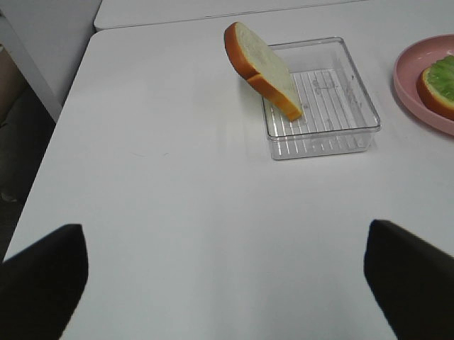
Q1. How far ahead of the fingertips is the crust at <237, 58>, measured along the gripper's pointing direction, in meters?
A1. Close to 0.329 metres.

Q2. how far till the fingertips are even with the bread slice at <254, 60>
Use meters.
A2. About 0.344 metres along the axis.

Q3. Shift the hand to face the crust at <237, 58>: how much over and up or down, in meters?
A3. Correction is 0.018 metres right and 0.031 metres up.

Q4. Can you confirm the jaws are lined up with the bread slice at <254, 60> to within 0.02 metres?
A4. nope

